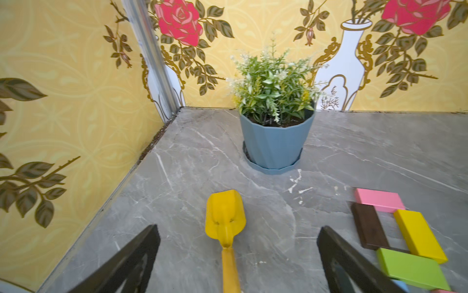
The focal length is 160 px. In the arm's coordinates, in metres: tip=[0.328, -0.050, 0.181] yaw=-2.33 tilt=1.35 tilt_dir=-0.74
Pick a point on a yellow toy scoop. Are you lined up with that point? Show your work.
Yellow toy scoop: pixel (225, 218)
Going straight down, the gripper lands: below the image
Error right in the image ~ -0.028 m
Error up in the image ~ 0.084 m
Image right, in the arm's axes = (cos(yaw), sin(yaw)) = (cos(-2.33), sin(-2.33)) = (-0.688, -0.725)
Image up, in the arm's axes = (-sin(yaw), cos(yaw)) = (0.725, -0.688)
Move = error right * image right + error up * image up = -0.028 * (-0.688, -0.725) + 0.084 * (0.725, -0.688) = (0.080, -0.037) m
Goal = tip + move = (0.328, -0.050) + (0.080, -0.037) = (0.408, -0.087) m
Length of the move = sqrt(0.080**2 + (-0.037)**2) = 0.088 m
Lined up (within 0.02 m)? 0.088 >= 0.02, so no
